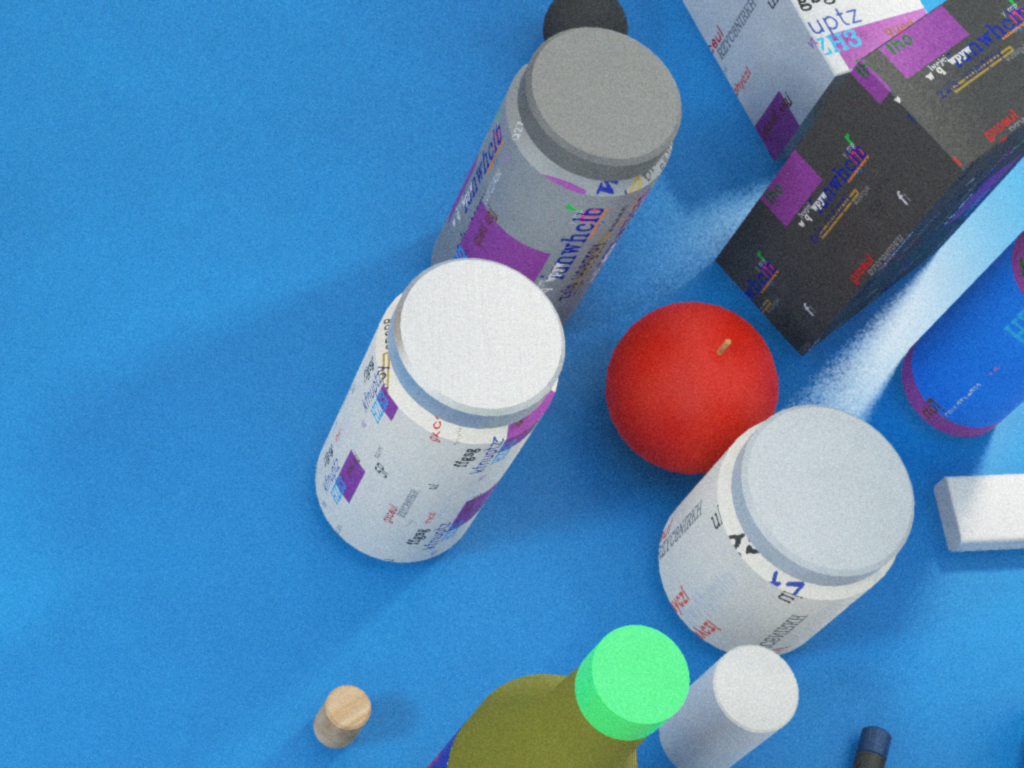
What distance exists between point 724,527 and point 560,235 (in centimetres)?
13.2

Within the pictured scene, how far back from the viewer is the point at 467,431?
0.743 meters

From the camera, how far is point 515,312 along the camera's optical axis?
75.0 cm

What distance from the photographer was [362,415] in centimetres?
77.5

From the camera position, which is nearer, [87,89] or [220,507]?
[220,507]

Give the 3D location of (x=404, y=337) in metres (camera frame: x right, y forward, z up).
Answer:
(-0.038, 0.733, 0.016)

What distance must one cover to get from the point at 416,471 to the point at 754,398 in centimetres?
16.6

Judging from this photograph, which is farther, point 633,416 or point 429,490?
point 633,416

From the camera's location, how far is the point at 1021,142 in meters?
0.873

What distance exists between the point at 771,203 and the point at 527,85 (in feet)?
0.541

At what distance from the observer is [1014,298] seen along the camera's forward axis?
0.863 meters

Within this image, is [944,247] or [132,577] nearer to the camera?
[132,577]

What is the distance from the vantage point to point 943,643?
90.7cm

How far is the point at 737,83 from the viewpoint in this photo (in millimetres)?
1003

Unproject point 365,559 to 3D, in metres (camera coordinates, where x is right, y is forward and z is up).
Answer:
(-0.060, 0.851, -0.072)

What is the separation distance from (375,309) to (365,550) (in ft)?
0.382

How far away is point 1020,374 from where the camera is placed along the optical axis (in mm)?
894
